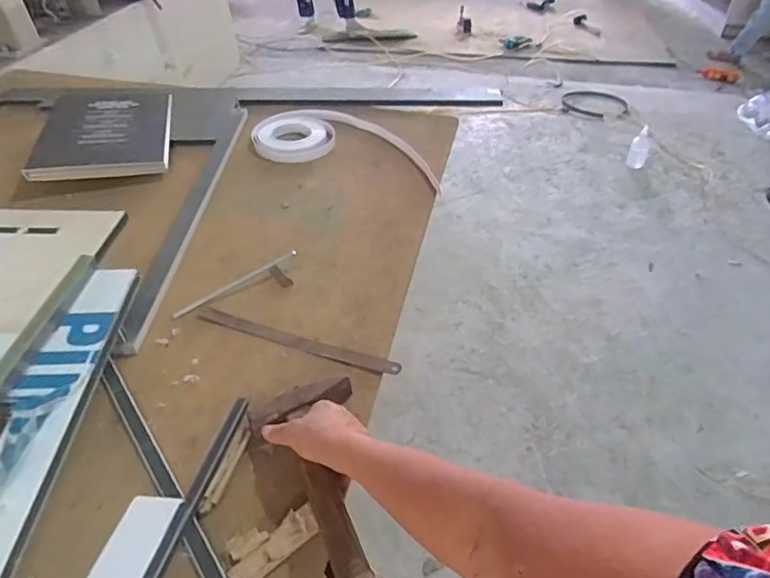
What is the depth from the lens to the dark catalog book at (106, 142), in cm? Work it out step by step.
Edge pixels: (32, 148), (170, 143)
True size across the view ≈ 28.4 cm
Size in the image = √((170 - 32)² + (148 - 143)²) = 138 px
Focal length ≈ 520 px
Distance = focal length × true size / size in the image = 520 × 28.4 / 138 = 107.0 cm
